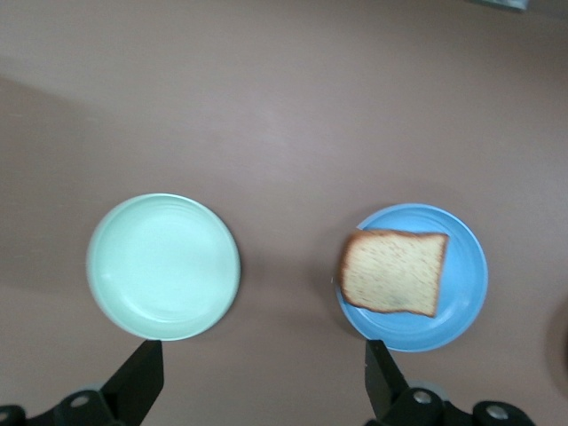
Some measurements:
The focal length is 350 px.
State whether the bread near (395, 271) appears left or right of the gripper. right
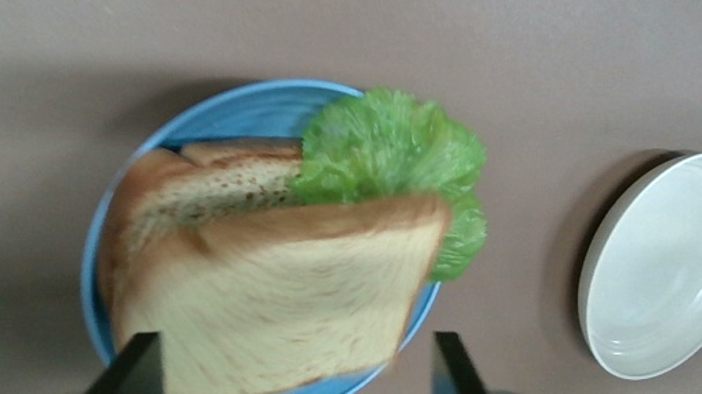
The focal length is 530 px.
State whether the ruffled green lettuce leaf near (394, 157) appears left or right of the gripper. right
